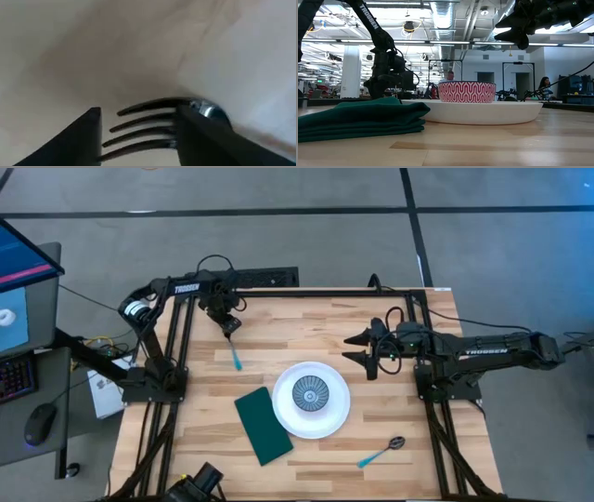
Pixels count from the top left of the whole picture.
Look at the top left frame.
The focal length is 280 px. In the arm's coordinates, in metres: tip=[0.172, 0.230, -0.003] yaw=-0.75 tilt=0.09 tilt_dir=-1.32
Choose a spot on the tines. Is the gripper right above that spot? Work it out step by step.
Tines: at (145, 131)
Spot straight below the gripper: (133, 107)
Gap right in the image ≈ 0.006 m
Gap up in the image ≈ -0.012 m
Image right, in the arm's axes = (cos(yaw), sin(yaw)) = (cos(-0.75), sin(-0.75)) = (0.732, -0.682)
Image up, in the arm's axes = (-sin(yaw), cos(yaw)) = (0.682, 0.732)
Move = gap right × image right + gap up × image up = 0.006 × (0.732, -0.682) + (-0.012) × (0.682, 0.732) = (-0.004, -0.013) m
New position = tip + move = (0.172, 0.230) + (-0.004, -0.013) = (0.168, 0.217) m
Length of the move = √((-0.004)² + (-0.013)²) = 0.014 m
Lined up (within 0.02 m)? 0.014 < 0.02, so yes
